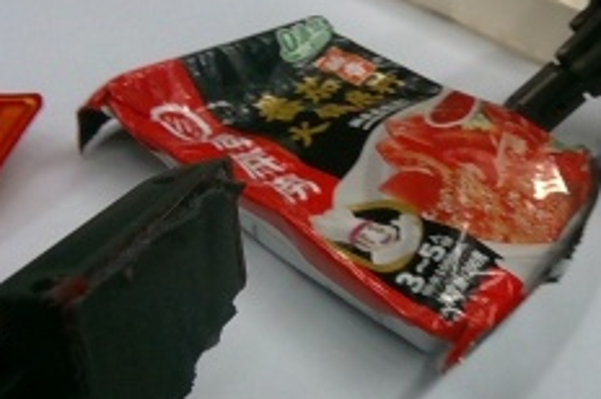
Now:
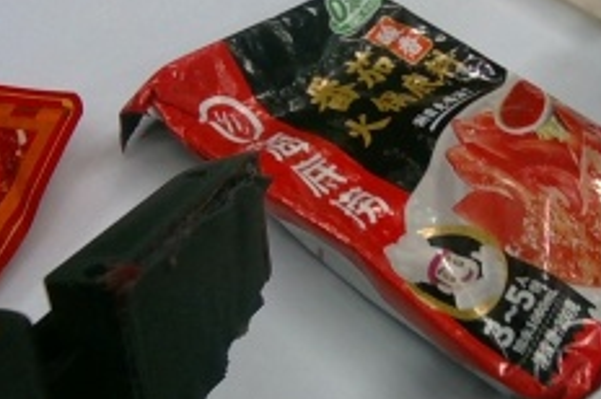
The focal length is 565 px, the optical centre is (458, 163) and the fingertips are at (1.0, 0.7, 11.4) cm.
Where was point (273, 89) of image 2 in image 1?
[224, 101]
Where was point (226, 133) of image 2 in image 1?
[176, 131]
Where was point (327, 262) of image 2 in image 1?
[262, 241]
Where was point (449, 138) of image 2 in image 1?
[380, 134]
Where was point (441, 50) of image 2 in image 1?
[383, 72]
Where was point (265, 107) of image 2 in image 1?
[215, 115]
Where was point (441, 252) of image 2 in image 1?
[364, 222]
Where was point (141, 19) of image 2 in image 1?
[112, 56]
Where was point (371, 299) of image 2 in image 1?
[301, 269]
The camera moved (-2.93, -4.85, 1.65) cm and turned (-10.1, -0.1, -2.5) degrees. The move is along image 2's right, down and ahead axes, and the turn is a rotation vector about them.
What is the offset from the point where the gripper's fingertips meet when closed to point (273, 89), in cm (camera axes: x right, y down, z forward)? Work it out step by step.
Same point in image 1: (224, 101)
Lens distortion: small
Without the rotation = (224, 101) rotated by (10.1, 0.1, 2.5) degrees = (222, -13)
Parallax in y = -13 - 89 = -102 px
Pixels from centre = -13 - 163 = -176 px
Depth = (focal length · move down - pixels from centre · move ahead) / parallax = (565 · (-4.85) - (-176) · 1.65) / (-102) = (-2740.25 - (-290.4)) / (-102) = -2449.85 / (-102) = 24.0 cm
Right of the camera = (x - centre x) · depth / focal length = (273 - 458) · 24.0 / 565 = -7.9 cm
Down from the camera = (y - centre y) · depth / focal length = (89 - 163) · 24.0 / 565 = -3.1 cm
Offset = (right, down, depth) - fingertips = (-7.9, -3.1, 24.0) - (1.0, 0.7, 11.4) = (-8.9, -3.8, 12.6) cm
Between the fingers? no
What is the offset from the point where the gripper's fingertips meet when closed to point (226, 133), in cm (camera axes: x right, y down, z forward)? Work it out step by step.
Same point in image 1: (176, 131)
Lens distortion: small
Without the rotation = (176, 131) rotated by (10.1, 0.1, 2.5) degrees = (173, 16)
Parallax in y = 16 - 133 = -117 px
Pixels from centre = 16 - 163 = -147 px
Depth = (focal length · move down - pixels from centre · move ahead) / parallax = (565 · (-4.85) - (-147) · 1.65) / (-117) = (-2740.25 - (-242.55)) / (-117) = -2497.7 / (-117) = 21.3 cm
Right of the camera = (x - centre x) · depth / focal length = (226 - 458) · 21.3 / 565 = -8.7 cm
Down from the camera = (y - centre y) · depth / focal length = (133 - 163) · 21.3 / 565 = -1.1 cm
Offset = (right, down, depth) - fingertips = (-8.7, -1.1, 21.3) - (1.0, 0.7, 11.4) = (-9.7, -1.8, 9.9) cm
Between the fingers? no
